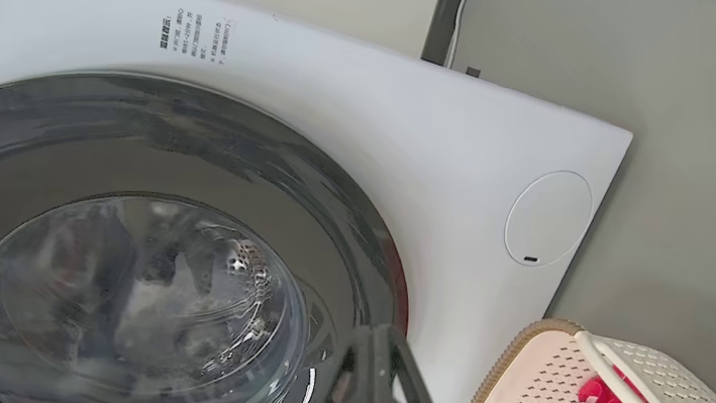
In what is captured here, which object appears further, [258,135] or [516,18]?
[516,18]

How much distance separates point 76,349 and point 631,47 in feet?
2.26

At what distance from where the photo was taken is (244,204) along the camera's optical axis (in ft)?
1.36

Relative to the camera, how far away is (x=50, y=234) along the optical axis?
0.42 m

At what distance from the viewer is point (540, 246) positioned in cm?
56.3

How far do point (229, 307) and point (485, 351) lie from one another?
0.31m

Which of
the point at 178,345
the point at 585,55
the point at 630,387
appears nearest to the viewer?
the point at 630,387

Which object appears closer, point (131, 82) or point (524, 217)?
point (131, 82)

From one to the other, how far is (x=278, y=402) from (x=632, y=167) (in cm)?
46.9

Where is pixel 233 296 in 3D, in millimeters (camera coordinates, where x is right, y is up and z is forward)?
(-128, -97, 507)

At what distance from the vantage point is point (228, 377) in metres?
0.52

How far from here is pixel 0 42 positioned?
1.183 feet

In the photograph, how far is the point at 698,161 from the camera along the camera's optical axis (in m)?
0.50

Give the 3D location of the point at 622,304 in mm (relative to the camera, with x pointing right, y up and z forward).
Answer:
(290, -112, 536)

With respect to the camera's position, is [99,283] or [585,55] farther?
[585,55]

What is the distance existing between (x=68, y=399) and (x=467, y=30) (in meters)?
0.91

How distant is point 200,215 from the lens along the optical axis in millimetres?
464

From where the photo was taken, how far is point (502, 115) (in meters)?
0.49

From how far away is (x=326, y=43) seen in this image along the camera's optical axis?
0.42m

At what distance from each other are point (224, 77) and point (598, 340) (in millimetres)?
361

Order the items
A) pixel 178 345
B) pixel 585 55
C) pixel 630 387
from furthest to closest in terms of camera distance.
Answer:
pixel 585 55 > pixel 178 345 > pixel 630 387

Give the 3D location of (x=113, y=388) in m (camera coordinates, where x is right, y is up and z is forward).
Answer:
(-0.253, -0.191, 0.496)

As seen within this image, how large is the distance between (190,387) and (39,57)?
334mm
